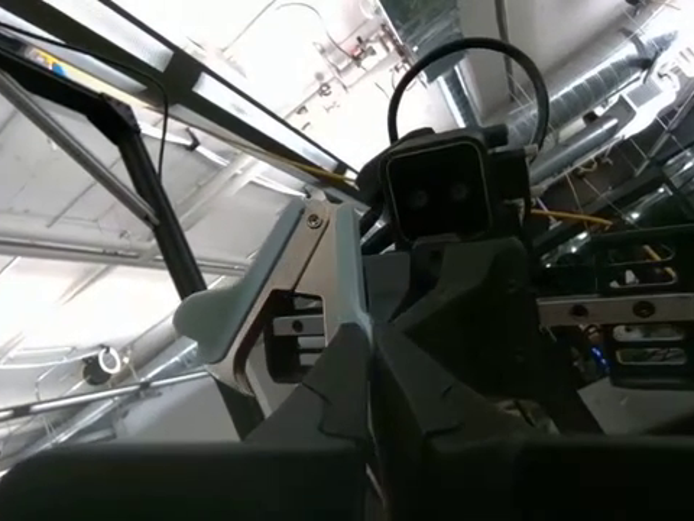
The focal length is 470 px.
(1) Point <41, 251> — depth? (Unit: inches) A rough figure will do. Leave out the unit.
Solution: 102
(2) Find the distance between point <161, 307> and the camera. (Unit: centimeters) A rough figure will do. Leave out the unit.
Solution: 429
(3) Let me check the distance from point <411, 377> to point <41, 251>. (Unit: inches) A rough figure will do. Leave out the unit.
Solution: 121
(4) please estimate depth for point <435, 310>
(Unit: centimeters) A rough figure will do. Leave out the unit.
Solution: 15
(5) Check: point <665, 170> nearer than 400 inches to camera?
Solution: yes
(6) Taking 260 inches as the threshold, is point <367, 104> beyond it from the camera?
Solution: no
